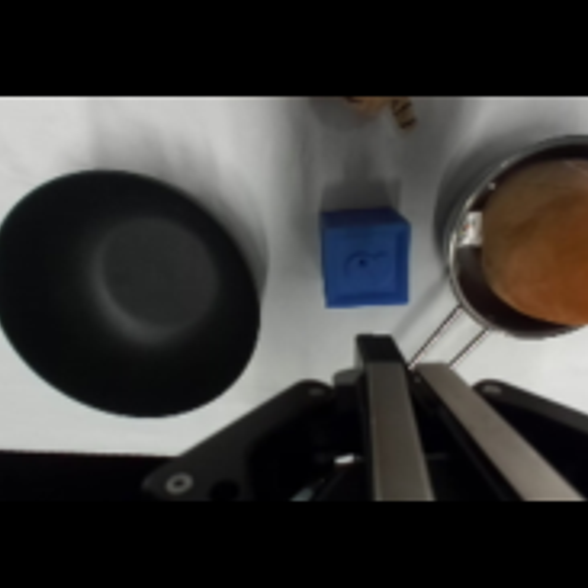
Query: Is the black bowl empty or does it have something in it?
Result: The black bowl is empty.
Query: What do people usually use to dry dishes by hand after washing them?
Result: A tea towel
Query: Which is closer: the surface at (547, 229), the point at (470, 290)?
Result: The surface at (547, 229) is nearer.
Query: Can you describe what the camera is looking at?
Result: A light-coloured surface is seen from above, with a black bowl on the left, a blue block in the middle and a round metal pan holding something orange-brown on the right. A small striped object is partly visible at the top, and the gripper's jaws reach in from the bottom.
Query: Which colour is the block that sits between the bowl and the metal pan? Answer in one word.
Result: Blue
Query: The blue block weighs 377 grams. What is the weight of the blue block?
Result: 377 grams
